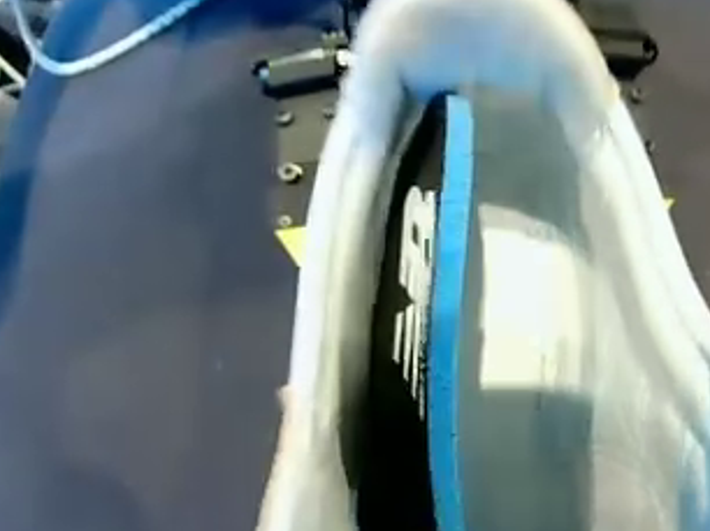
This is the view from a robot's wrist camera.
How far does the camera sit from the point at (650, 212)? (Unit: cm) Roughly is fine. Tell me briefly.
Around 9 cm.

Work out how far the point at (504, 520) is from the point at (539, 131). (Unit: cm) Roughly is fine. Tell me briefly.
About 12 cm, straight-line.

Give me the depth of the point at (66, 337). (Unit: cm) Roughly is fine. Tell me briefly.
Looks like 25 cm.

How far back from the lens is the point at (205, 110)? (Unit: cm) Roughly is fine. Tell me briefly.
Approximately 26 cm.

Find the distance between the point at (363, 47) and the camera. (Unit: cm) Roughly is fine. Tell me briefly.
Depth: 9 cm.

